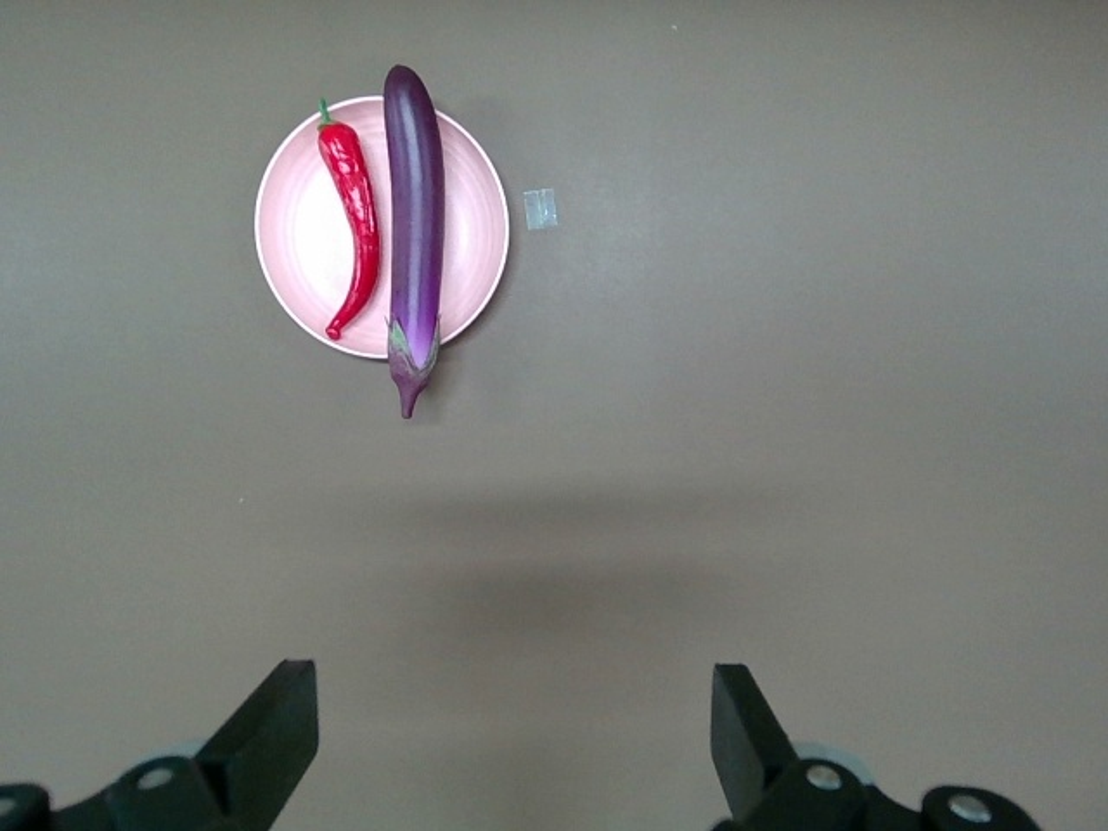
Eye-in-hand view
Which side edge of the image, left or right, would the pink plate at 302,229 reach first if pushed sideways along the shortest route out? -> left
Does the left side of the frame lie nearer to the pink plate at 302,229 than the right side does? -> yes
